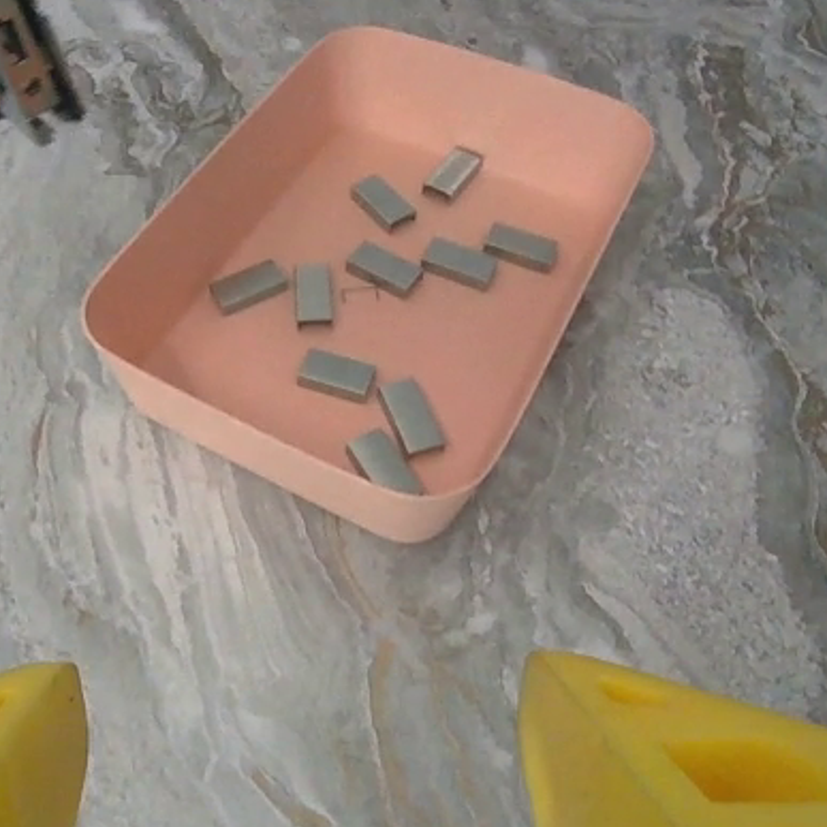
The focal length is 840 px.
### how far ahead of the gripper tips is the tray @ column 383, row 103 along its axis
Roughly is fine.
Around 0.29 m

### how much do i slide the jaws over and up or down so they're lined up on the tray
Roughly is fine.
Right: 0.04 m / up: 0.03 m

